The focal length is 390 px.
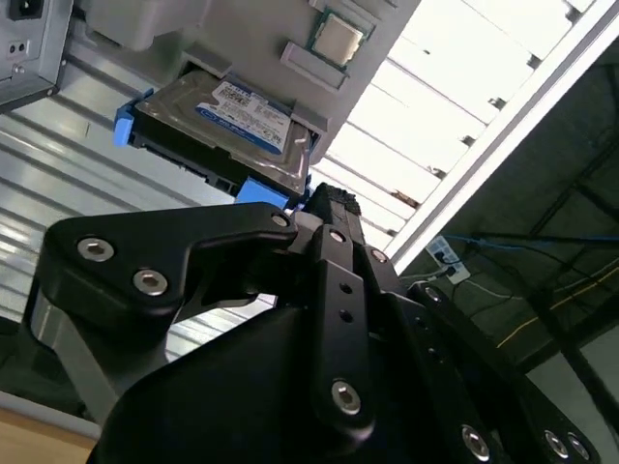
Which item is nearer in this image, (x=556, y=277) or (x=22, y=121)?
(x=22, y=121)

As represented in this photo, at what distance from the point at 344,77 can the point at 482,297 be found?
56.35 inches

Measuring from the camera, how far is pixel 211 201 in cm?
40.7

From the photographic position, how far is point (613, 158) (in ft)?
3.919

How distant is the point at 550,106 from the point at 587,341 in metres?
1.480

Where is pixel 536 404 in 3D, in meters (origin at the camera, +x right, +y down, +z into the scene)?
(0.053, 0.040, 0.087)

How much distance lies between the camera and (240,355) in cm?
7.1

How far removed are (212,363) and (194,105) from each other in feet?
0.665

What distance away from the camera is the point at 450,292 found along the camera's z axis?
4.985 feet

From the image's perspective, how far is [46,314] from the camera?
2.85 inches

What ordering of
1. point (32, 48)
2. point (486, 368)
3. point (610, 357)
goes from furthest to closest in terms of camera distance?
point (610, 357), point (32, 48), point (486, 368)

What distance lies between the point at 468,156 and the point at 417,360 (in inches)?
12.97

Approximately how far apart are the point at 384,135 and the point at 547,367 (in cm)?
171.9

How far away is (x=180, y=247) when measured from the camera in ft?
0.275

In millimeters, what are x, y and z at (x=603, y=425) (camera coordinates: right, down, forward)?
(1038, 688, 1335)

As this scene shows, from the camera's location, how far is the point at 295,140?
0.280 meters

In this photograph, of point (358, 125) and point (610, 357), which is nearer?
point (358, 125)

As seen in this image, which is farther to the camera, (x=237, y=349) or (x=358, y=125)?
(x=358, y=125)

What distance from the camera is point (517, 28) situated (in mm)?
307

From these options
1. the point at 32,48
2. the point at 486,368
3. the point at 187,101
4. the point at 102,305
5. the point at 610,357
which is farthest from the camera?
the point at 610,357

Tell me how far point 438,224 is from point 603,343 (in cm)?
142.7

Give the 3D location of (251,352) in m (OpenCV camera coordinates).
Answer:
(-0.011, 0.023, 0.073)

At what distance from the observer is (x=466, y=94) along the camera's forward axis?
0.337 metres
